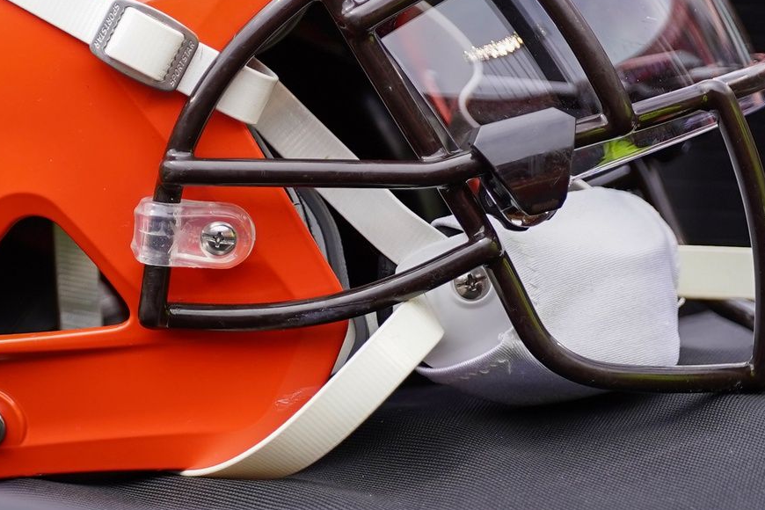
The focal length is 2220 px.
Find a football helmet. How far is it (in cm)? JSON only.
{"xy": [184, 65], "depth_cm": 60.2}
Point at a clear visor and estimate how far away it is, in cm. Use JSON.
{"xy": [530, 54], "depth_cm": 60.7}
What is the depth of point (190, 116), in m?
0.597
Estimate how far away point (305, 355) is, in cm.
62.0
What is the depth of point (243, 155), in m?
0.608
